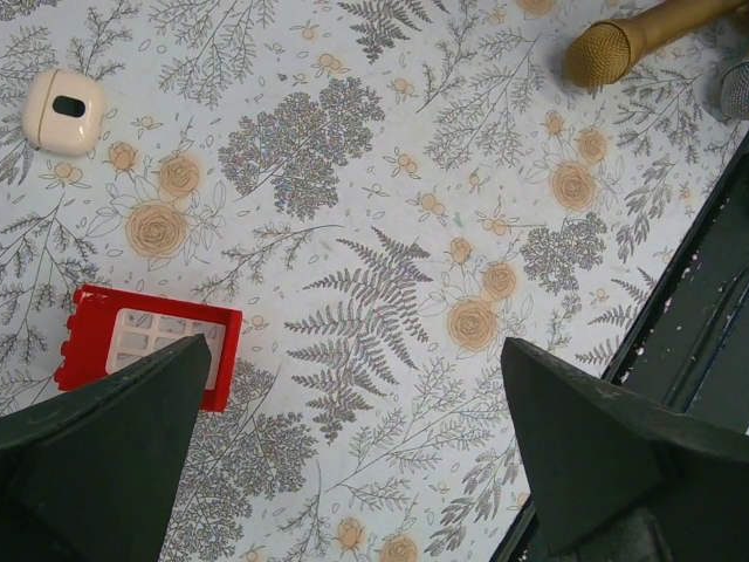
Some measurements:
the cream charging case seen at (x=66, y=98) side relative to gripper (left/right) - Left.
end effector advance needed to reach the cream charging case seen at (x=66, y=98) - 0.213 m.
